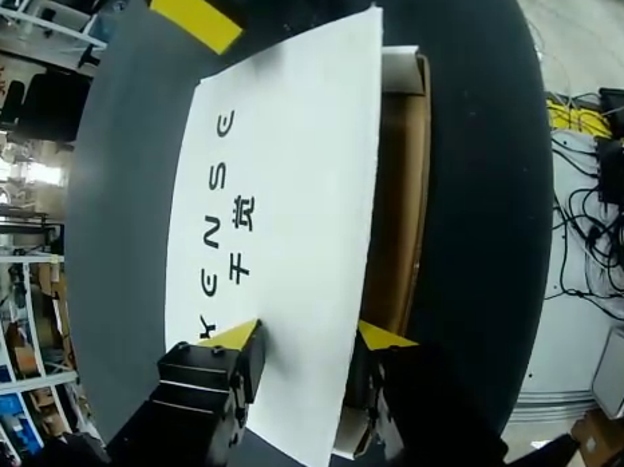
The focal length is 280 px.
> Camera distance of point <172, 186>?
0.232m.
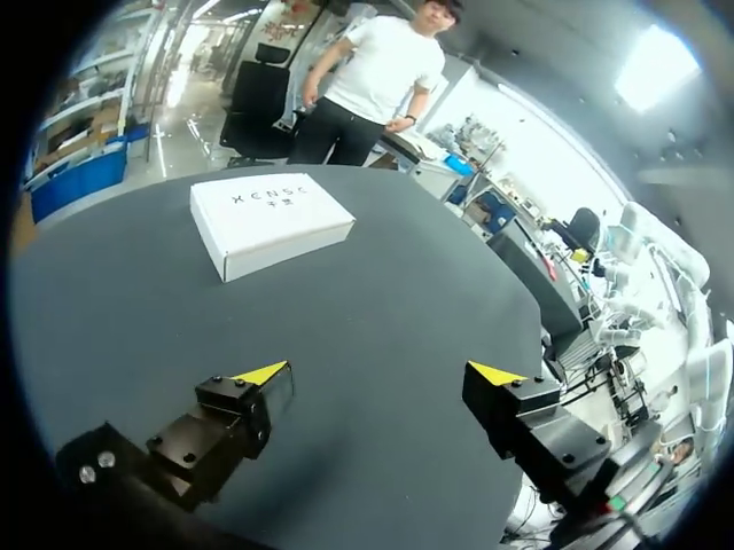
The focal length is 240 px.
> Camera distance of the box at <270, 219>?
0.261m.
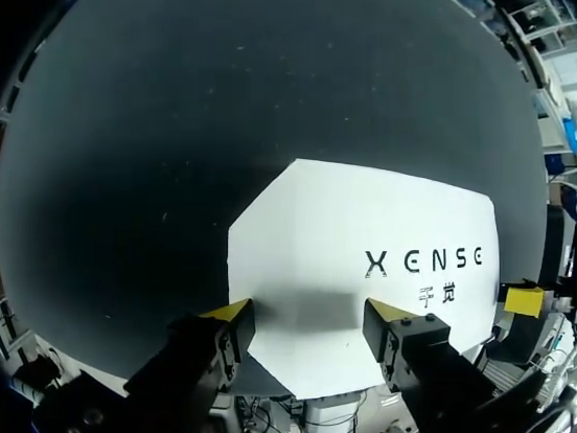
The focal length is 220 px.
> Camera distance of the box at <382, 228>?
0.124m.
